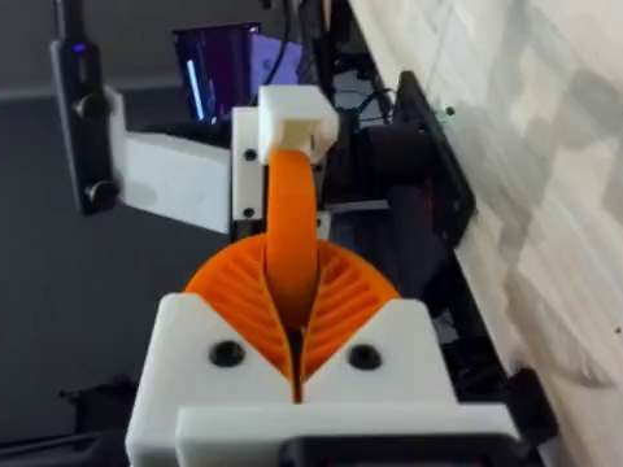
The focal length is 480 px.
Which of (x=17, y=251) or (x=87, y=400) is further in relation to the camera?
(x=17, y=251)

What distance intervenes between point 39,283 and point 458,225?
2.258 m

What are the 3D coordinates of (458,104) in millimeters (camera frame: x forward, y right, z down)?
(423, 129, -114)

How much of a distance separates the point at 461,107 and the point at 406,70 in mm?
134

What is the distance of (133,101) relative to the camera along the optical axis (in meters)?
4.029

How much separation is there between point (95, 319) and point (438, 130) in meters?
1.975

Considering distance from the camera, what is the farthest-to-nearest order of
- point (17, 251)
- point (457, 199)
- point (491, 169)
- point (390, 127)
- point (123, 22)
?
1. point (123, 22)
2. point (17, 251)
3. point (390, 127)
4. point (457, 199)
5. point (491, 169)

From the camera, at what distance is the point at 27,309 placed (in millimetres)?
2067

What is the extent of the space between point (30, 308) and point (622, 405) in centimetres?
231.8

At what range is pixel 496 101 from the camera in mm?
362

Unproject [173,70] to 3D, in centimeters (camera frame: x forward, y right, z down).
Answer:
(411.5, -122.5, -144.4)

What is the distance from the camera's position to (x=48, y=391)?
5.920ft

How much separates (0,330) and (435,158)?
7.125ft

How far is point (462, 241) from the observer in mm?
442

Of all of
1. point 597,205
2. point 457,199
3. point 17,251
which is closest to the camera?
point 597,205

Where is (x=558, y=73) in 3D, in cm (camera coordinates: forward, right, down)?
(29.0, 14.7, -9.6)

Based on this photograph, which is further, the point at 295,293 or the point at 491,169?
the point at 491,169

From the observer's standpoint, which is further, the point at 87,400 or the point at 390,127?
the point at 87,400

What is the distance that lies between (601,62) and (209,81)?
7.329ft

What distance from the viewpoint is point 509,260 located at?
0.367 metres

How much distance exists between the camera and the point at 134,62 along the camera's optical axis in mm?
4012

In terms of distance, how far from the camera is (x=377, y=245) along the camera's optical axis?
212.4 centimetres

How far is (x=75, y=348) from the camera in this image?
6.376ft
